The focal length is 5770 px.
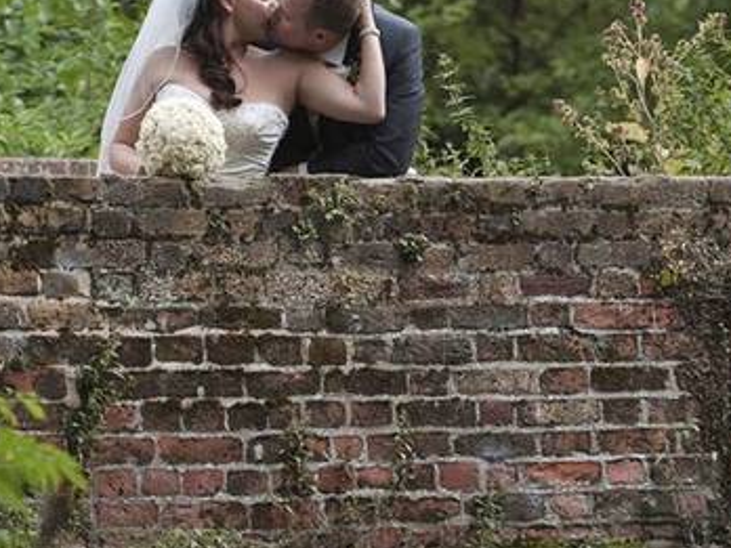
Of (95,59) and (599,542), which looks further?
(95,59)

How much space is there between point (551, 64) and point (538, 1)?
2149mm

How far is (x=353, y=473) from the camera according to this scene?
624 inches

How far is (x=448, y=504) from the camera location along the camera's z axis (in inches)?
629

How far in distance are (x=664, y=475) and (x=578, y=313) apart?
0.53 m

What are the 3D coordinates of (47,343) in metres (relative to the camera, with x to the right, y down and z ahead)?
(-0.85, 0.19, 15.45)

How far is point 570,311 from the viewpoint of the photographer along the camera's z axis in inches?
638

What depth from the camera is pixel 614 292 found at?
16.3 metres

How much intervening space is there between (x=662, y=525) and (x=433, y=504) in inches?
29.4

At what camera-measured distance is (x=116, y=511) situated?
15514mm

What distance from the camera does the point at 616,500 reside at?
16228 millimetres

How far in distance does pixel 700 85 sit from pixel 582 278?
2.23m

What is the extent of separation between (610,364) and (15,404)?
1848 mm

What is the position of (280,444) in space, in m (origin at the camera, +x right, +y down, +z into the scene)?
(-0.23, 0.47, 15.79)

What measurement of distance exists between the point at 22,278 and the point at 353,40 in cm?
209

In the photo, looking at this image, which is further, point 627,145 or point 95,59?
point 95,59

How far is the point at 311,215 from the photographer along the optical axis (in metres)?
15.9

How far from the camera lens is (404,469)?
52.3ft

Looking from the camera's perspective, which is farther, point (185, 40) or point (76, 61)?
point (76, 61)

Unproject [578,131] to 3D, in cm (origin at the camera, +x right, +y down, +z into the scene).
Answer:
(64, -43, 1733)

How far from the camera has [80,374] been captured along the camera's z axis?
15496mm
